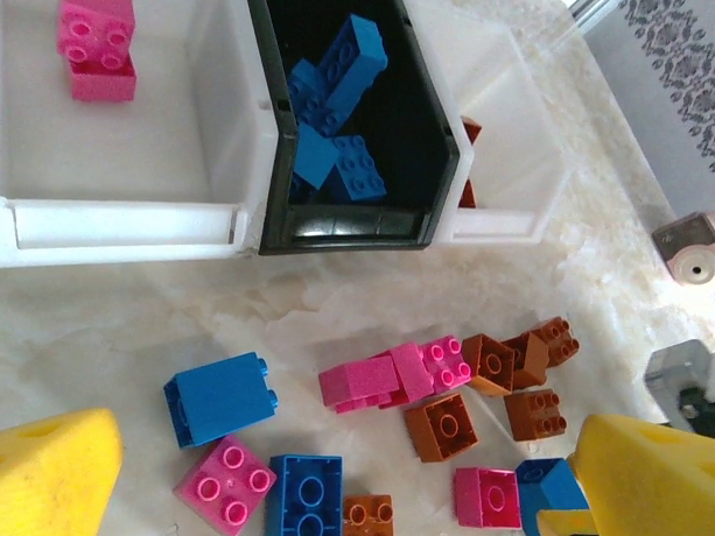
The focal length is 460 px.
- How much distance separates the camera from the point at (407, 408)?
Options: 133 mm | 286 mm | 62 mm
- 286 mm
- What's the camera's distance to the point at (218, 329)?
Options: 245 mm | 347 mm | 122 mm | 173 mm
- 245 mm
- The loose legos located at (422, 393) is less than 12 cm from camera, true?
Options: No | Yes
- No
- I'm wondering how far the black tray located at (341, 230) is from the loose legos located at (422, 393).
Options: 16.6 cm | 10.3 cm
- 10.3 cm
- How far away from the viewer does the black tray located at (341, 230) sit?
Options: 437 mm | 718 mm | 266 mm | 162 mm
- 266 mm
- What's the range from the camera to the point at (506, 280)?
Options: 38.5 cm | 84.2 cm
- 38.5 cm
